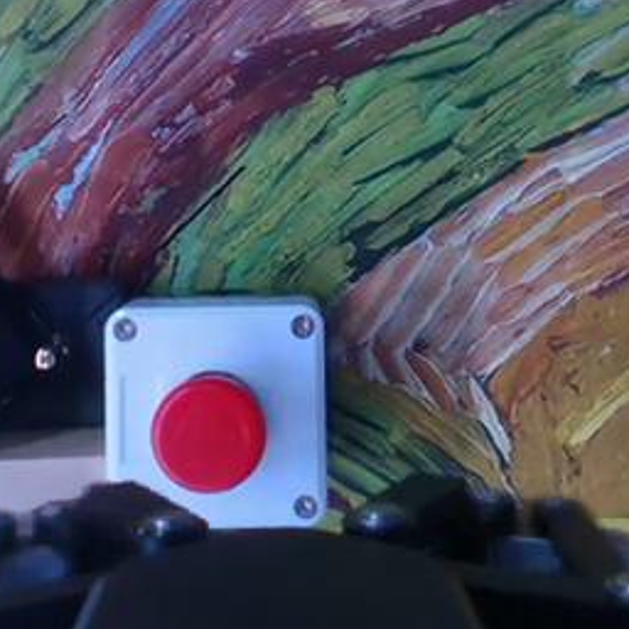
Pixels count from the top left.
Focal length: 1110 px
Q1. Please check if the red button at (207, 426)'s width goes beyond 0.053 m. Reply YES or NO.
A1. NO

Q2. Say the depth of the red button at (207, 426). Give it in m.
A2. Approx. 0.329 m

